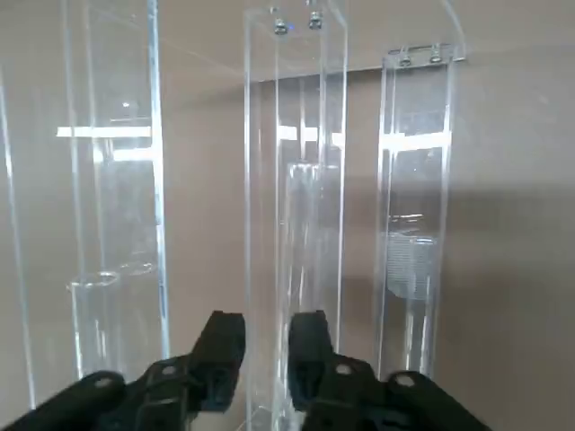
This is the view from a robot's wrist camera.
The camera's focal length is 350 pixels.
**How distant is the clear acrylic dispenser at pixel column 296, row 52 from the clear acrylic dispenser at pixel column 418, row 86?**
9.8 cm

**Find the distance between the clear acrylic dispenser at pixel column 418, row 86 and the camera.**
24.2 cm

